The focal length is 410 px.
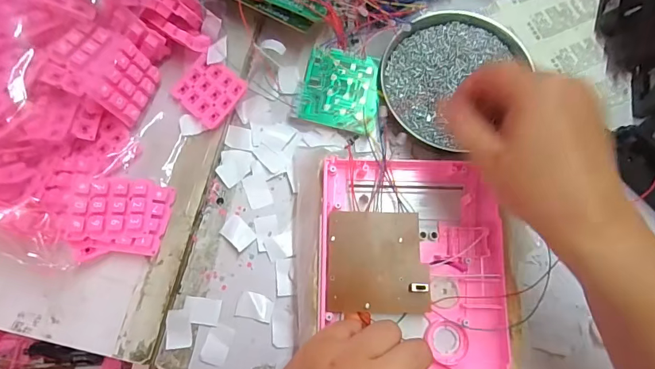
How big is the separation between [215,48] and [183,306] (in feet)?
0.731

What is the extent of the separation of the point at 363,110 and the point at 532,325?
226 millimetres

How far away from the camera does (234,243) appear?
0.342 m

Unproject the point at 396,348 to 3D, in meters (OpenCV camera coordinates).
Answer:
(0.043, 0.103, 0.257)

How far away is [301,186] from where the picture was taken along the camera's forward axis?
0.335 metres

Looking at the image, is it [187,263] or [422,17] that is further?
[422,17]

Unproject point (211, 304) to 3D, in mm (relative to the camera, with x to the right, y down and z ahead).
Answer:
(-95, 98, 332)

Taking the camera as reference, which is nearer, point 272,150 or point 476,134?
point 476,134

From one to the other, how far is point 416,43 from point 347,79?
76 mm

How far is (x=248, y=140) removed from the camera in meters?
0.367

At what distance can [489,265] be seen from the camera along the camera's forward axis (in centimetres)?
30.4

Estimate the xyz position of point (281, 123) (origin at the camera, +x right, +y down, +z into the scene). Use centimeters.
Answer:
(-4.2, -5.5, 37.1)

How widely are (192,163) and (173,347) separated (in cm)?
15.0

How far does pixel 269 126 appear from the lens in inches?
14.59

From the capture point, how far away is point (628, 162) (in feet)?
1.152

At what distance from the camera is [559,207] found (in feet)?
0.720

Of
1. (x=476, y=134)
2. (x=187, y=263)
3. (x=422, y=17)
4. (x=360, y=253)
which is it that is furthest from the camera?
(x=422, y=17)

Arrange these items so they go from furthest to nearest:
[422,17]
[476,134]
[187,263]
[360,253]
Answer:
[422,17]
[187,263]
[360,253]
[476,134]

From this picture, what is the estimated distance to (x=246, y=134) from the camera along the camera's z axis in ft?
1.213

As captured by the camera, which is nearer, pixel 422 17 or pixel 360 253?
pixel 360 253

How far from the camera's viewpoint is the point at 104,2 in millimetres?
328

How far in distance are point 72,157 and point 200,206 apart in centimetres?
11.2

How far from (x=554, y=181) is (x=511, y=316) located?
12.2 cm
